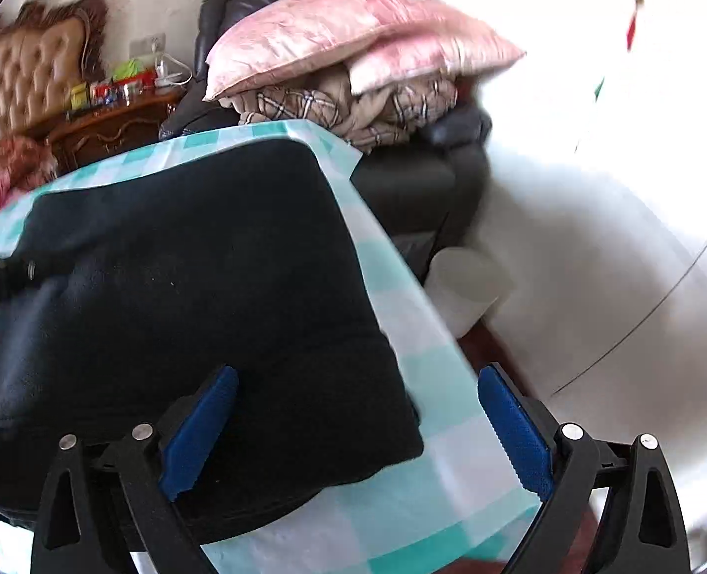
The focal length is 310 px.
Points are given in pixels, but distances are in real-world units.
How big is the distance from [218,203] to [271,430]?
13.6 cm

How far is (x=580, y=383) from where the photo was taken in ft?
2.152

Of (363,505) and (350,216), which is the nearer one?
(363,505)

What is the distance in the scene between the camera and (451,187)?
0.769 metres

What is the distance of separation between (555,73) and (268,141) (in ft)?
2.577

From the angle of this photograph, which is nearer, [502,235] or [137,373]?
[137,373]

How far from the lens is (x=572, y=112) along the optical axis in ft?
1.669

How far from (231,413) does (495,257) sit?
967 mm

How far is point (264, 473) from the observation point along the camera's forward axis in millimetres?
81

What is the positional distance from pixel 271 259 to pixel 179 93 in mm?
1048

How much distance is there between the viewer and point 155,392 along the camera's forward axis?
0.098 meters

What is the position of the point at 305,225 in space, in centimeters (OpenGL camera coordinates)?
(-2.5, 3.2, -15.3)

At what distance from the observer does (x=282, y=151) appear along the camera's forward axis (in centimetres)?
18.2

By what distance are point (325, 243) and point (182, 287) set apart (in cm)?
7.7

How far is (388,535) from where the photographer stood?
12.0 cm

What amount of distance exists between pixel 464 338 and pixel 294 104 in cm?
86.1

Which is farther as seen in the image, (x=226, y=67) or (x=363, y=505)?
(x=226, y=67)

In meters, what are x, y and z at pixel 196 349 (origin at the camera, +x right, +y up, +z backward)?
(-0.067, -0.026, -0.115)

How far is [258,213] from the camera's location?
16.0 centimetres

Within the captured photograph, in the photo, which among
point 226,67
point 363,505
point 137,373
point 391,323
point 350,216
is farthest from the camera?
point 226,67

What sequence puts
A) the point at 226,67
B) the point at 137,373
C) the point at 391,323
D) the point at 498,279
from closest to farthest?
the point at 137,373
the point at 391,323
the point at 226,67
the point at 498,279

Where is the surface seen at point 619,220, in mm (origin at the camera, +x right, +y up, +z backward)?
(604, 151, -484)

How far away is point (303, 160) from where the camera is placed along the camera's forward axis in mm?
181
